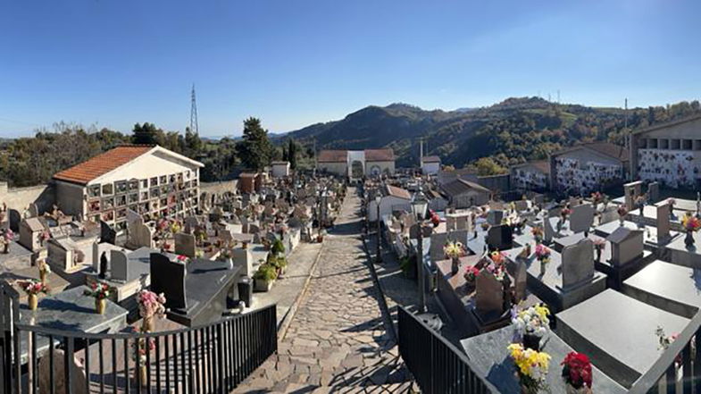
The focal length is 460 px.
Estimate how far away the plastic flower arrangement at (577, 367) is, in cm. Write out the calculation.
Opposite edges: (576, 351), (576, 388)
Physical span: about 30.0 cm
Apparent span = 388 - 351 = 37 px
Distance = focal length * physical span / apparent span = 460 * 30.0 / 37 = 373.0 cm
